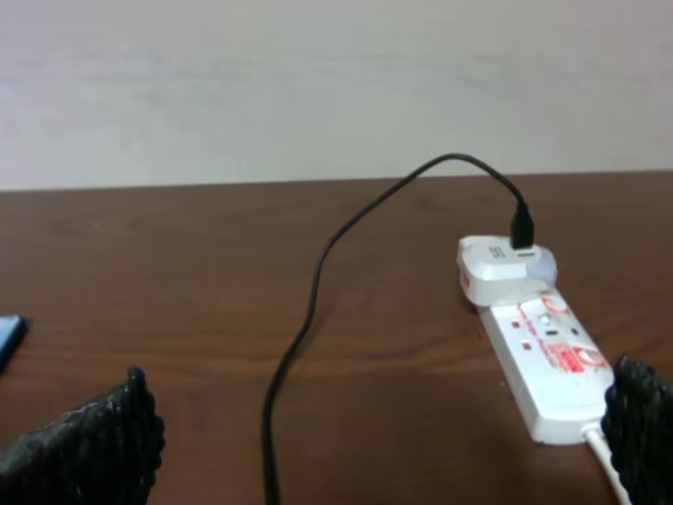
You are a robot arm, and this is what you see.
In this image, the depth of pixel (328, 89) is roughly 22.0 inches.
In this image, the depth of pixel (311, 401) is roughly 11.9 inches.
In this image, the depth of pixel (626, 270) is roughly 16.0 inches.
In this image, the depth of pixel (131, 84) is roughly 22.4 inches.
In this image, the depth of pixel (9, 254) is roughly 19.5 inches.
